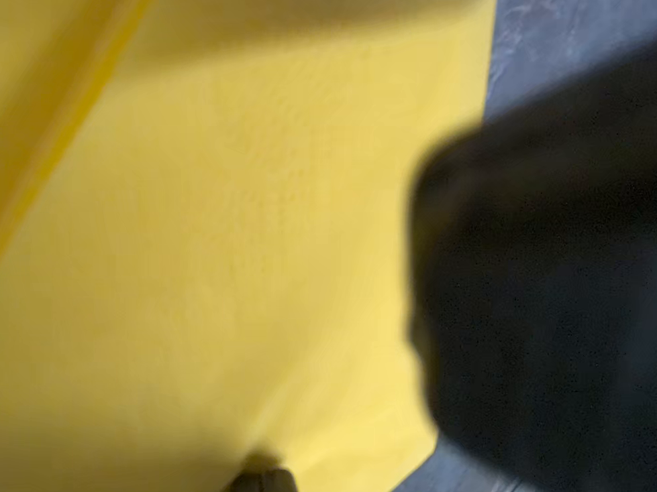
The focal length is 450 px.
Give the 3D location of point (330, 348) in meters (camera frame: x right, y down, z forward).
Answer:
(0.000, 0.020, 0.094)

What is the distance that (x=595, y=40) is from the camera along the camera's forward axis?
143 mm

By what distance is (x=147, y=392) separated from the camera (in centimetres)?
6.6

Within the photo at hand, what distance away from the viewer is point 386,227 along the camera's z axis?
0.309ft

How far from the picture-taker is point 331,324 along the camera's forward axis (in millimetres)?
91

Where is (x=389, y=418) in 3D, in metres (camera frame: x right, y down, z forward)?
(0.014, 0.040, 0.117)

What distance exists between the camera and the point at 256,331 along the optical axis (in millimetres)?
78

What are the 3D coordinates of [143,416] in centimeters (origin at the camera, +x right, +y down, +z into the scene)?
(-2.9, 2.5, 6.7)

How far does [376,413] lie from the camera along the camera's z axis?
112 millimetres

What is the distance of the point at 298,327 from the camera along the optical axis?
0.279ft

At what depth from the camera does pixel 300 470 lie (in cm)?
9.9

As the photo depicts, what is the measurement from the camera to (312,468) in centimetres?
10.2

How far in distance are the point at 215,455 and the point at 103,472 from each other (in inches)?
0.82
